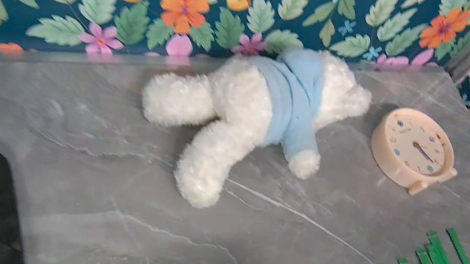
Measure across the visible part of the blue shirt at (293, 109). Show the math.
Actual span ~ 12.6 cm
Edges: (284, 53), (301, 151)
Apparent span = sqrt((301 - 284)**2 + (151 - 53)**2) = 99 px
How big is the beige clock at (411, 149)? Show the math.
Actual span ~ 12.6 cm
Edges: (392, 111), (429, 184)
Apparent span = sqrt((429 - 392)**2 + (184 - 111)**2) = 82 px
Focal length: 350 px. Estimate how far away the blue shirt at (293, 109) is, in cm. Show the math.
Distance = focal length * actual span / apparent span = 350 * 12.6 / 99 = 44.5 cm
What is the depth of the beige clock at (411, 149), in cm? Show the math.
Distance = focal length * actual span / apparent span = 350 * 12.6 / 82 = 53.8 cm
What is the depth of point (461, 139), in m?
0.645
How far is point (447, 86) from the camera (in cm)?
70.7
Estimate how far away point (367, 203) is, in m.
0.528
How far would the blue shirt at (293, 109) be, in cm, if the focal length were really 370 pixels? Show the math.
Distance = focal length * actual span / apparent span = 370 * 12.6 / 99 = 47.1 cm
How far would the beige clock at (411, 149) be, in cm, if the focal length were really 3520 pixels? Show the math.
Distance = focal length * actual span / apparent span = 3520 * 12.6 / 82 = 540.9 cm
